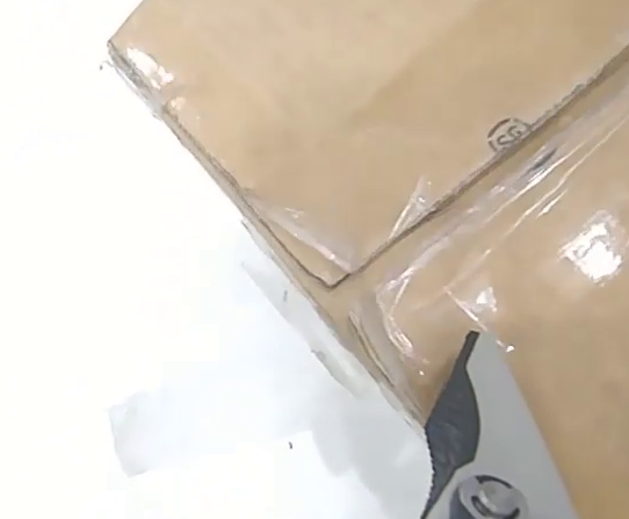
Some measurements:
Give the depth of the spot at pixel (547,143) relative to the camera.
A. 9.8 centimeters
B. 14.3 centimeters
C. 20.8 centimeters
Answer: B
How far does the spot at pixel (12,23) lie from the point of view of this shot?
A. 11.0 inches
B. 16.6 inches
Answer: B
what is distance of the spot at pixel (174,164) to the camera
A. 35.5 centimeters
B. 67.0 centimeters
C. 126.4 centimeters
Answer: A
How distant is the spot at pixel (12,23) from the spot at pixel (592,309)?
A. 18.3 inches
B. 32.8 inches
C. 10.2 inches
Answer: A
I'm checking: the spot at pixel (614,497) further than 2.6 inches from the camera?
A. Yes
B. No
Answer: A
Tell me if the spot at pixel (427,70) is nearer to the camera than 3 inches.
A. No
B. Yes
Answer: A
